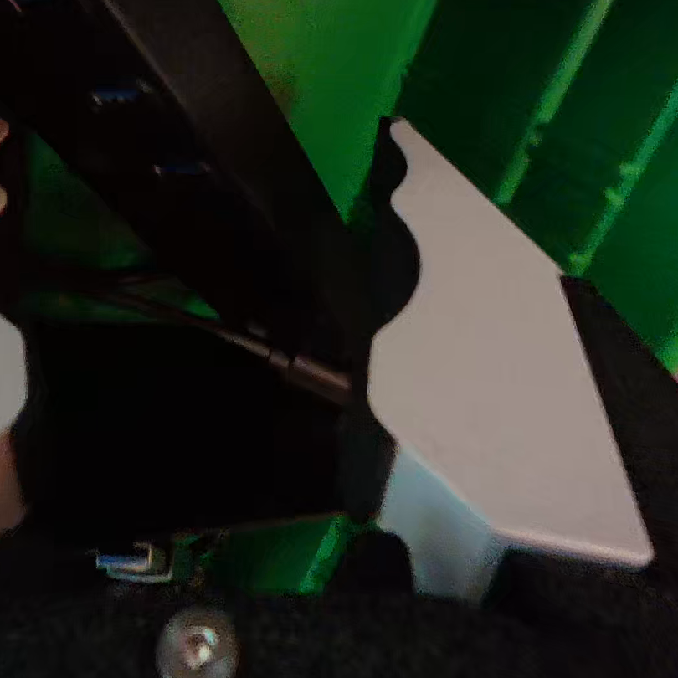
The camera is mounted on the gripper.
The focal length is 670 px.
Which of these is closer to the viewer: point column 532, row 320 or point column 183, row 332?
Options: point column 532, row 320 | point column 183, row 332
point column 532, row 320
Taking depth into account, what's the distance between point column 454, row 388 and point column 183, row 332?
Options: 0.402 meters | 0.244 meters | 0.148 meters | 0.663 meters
0.148 meters
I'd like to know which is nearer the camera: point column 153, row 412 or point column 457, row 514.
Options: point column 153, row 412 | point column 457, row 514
point column 457, row 514
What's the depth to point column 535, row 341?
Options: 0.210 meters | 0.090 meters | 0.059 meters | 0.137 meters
0.090 meters
